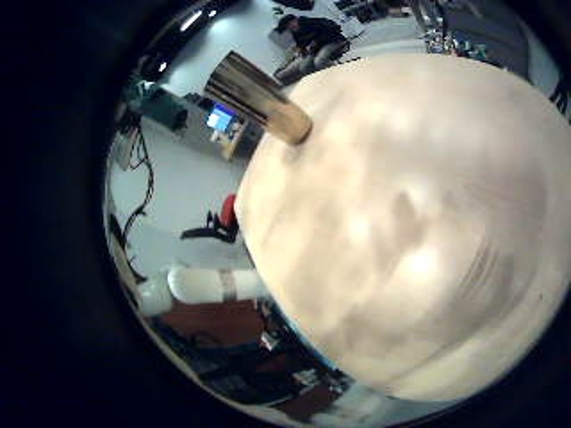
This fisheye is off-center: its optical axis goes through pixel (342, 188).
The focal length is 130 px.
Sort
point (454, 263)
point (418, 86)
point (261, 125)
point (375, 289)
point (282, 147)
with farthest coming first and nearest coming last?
point (282, 147) → point (261, 125) → point (418, 86) → point (375, 289) → point (454, 263)

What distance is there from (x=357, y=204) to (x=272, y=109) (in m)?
0.286

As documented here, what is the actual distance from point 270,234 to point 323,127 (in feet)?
1.004

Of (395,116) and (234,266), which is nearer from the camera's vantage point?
(395,116)

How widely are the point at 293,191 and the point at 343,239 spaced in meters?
0.172

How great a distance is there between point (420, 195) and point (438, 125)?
108mm

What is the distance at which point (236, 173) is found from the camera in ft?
7.313

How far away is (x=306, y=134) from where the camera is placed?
1.140ft

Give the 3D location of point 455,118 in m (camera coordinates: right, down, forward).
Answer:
(0.163, -0.102, 0.143)

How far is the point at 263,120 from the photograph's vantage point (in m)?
0.267

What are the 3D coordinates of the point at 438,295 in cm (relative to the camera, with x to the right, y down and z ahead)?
(10.4, 11.7, 10.1)

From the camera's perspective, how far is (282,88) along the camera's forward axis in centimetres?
277.5

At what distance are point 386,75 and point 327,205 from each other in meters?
0.328

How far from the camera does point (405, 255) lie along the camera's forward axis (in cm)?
14.2

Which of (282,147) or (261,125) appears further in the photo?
(282,147)

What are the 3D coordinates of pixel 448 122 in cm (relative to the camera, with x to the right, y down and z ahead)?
(15.2, -9.6, 14.9)

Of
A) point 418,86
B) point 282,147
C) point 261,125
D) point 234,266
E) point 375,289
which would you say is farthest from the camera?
point 234,266

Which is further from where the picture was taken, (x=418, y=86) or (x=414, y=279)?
(x=418, y=86)

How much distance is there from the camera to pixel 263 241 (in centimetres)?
32.0

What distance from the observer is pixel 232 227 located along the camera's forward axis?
1239mm

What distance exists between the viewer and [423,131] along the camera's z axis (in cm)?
17.1

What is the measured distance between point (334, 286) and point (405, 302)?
0.355 feet

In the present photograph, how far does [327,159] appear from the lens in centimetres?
26.9
